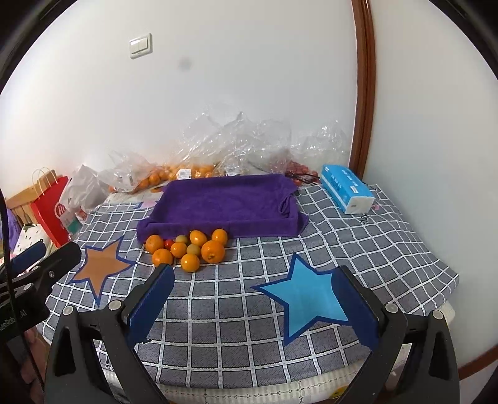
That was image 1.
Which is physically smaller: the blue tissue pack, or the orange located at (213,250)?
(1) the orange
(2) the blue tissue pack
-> 1
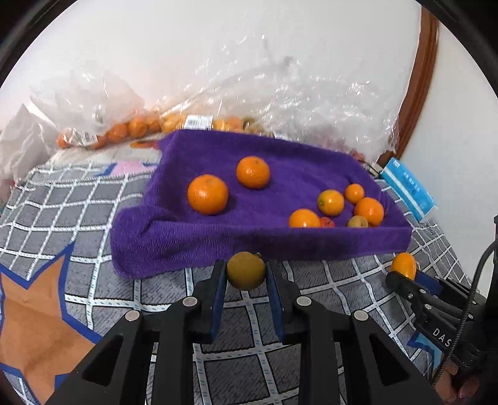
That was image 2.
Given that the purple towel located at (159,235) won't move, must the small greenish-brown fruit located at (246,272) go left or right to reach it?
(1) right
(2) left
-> 2
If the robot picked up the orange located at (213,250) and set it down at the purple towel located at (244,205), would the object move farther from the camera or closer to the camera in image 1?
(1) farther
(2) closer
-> 1
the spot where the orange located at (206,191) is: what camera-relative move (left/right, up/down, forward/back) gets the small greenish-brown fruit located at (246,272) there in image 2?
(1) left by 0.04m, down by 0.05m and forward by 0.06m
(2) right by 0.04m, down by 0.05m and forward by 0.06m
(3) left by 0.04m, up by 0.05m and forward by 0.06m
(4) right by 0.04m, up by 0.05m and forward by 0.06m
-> 3
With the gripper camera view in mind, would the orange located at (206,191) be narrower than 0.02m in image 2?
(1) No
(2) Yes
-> 1
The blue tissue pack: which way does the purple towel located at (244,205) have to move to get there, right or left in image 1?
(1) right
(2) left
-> 1
